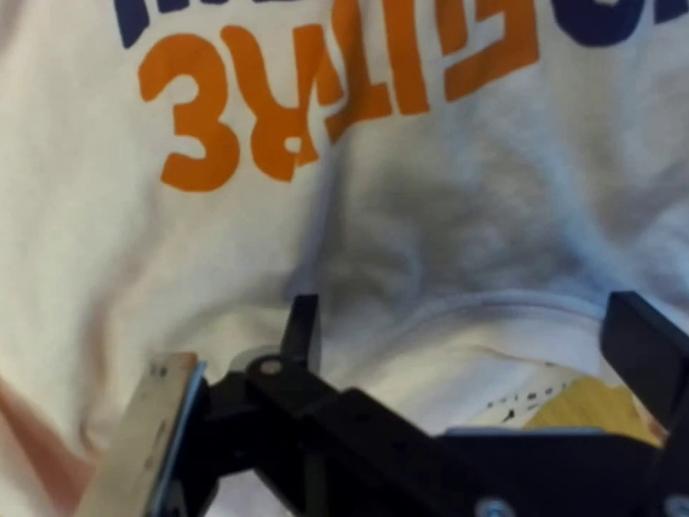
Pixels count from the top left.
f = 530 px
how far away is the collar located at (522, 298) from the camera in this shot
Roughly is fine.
around 17 centimeters
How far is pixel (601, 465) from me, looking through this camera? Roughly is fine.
around 9 centimeters
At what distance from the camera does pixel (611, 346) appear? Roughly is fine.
around 15 centimeters
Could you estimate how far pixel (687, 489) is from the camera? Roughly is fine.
around 7 centimeters
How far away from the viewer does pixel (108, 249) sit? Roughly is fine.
around 16 centimeters
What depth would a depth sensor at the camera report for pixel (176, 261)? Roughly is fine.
around 17 centimeters
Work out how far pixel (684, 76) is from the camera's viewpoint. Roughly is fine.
around 14 centimeters
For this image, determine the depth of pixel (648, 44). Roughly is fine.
around 14 centimeters
